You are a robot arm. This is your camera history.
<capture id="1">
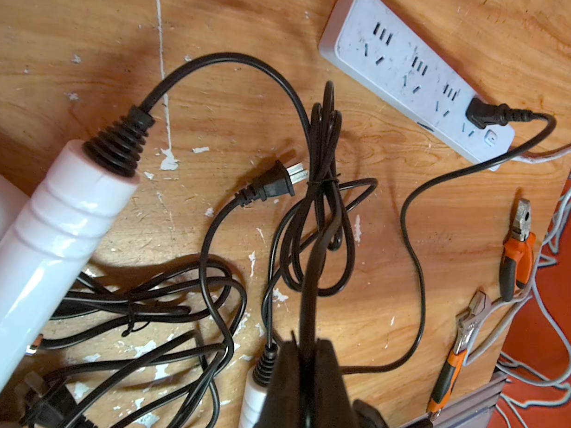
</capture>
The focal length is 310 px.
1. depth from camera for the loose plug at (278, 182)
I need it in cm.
21.6 centimetres.
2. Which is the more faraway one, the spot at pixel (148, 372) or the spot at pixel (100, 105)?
The spot at pixel (148, 372).
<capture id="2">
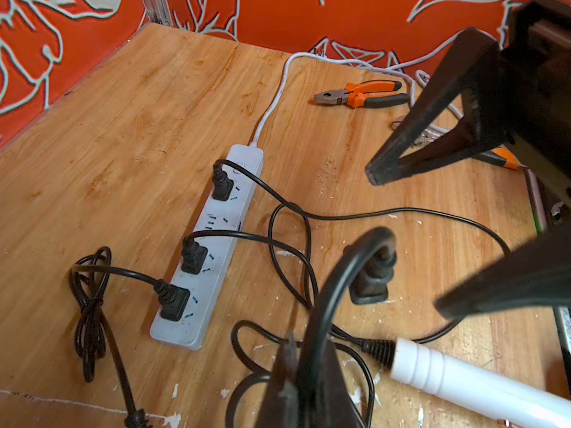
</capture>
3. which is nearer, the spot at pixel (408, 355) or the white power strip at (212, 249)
The spot at pixel (408, 355).
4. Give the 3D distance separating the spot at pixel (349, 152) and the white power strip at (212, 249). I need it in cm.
23.4 centimetres.
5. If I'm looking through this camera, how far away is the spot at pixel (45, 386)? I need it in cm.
30.3 centimetres.
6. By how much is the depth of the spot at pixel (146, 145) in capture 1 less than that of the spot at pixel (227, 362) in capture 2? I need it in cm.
11.9 centimetres.
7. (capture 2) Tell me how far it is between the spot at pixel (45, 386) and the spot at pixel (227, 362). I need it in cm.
15.6 centimetres.
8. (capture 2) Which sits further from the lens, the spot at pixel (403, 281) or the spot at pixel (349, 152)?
The spot at pixel (349, 152).
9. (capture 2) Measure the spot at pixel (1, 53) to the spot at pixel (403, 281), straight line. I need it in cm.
59.2 centimetres.
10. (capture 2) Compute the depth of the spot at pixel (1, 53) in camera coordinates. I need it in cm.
43.1 centimetres.
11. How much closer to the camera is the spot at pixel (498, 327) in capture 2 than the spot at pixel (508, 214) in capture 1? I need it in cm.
7.4 centimetres.
